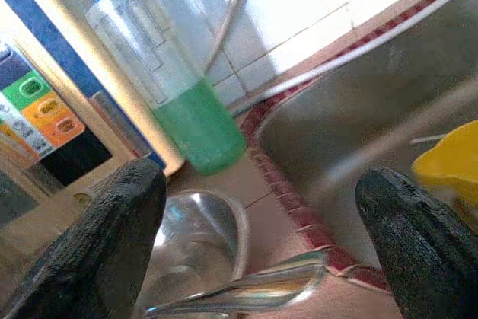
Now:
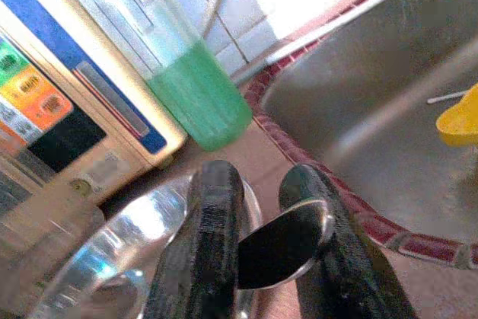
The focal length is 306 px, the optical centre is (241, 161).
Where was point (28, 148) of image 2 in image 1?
[41, 163]
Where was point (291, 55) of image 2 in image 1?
[286, 91]
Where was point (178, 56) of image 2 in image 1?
[182, 91]
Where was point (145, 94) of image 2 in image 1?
[150, 121]
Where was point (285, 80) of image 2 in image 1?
[279, 114]
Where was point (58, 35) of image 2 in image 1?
[79, 67]
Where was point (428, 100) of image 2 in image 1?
[413, 140]
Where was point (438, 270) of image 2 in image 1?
[374, 297]
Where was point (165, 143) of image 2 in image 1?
[164, 166]
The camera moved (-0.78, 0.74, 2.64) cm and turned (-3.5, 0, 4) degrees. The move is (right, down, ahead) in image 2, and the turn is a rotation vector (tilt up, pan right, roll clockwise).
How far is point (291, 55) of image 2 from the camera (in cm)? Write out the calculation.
In image 1: (286, 91)
Lens distortion: small
Without the rotation = (286, 91) rotated by (3.5, 0, -4) degrees = (281, 68)
Shift in y = 68 - 55 = 13 px
Pixels from centre = 68 - 161 = -93 px
Depth = (focal length * move down - pixels from centre * move ahead) / shift = (306 * 0.74 - (-93) * 2.64) / 13 = (226.44 - (-245.52)) / 13 = 471.96 / 13 = 36.3 cm
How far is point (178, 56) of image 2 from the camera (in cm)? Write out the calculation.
In image 1: (182, 91)
Lens distortion: small
Without the rotation = (182, 91) rotated by (3.5, 0, -4) degrees = (176, 75)
Shift in y = 75 - 56 = 19 px
Pixels from centre = 75 - 161 = -86 px
Depth = (focal length * move down - pixels from centre * move ahead) / shift = (306 * 0.74 - (-86) * 2.64) / 19 = (226.44 - (-227.04)) / 19 = 453.48 / 19 = 23.9 cm
